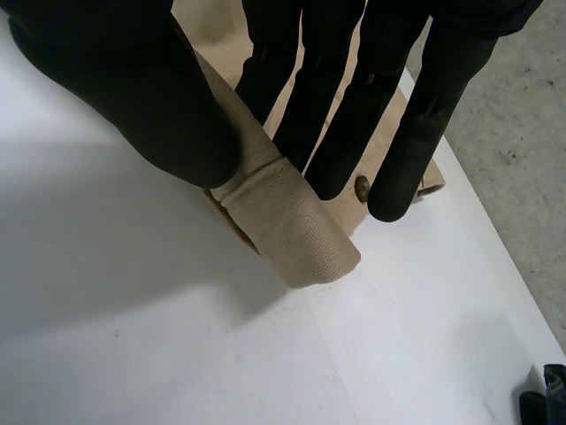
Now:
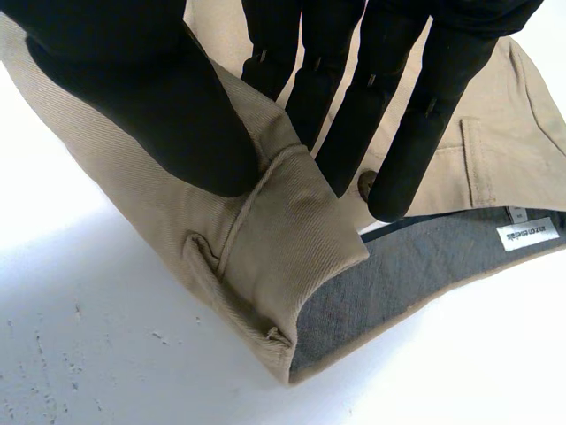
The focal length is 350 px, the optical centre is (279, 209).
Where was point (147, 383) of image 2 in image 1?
out of view
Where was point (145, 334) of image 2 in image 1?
out of view
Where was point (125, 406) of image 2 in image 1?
out of view
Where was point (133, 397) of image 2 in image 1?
out of view
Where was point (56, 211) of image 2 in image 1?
out of view
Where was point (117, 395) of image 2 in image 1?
out of view
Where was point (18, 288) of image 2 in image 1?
out of view
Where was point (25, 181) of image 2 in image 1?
out of view
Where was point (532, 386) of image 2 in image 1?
out of view
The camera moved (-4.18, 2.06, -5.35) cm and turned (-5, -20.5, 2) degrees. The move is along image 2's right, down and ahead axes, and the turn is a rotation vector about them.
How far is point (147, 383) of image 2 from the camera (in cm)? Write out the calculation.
In image 1: out of view, so can't triangulate
Estimated depth ≈ 12.8 cm
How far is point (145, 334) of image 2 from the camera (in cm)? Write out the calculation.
In image 1: out of view, so can't triangulate
Estimated depth ≈ 13.3 cm
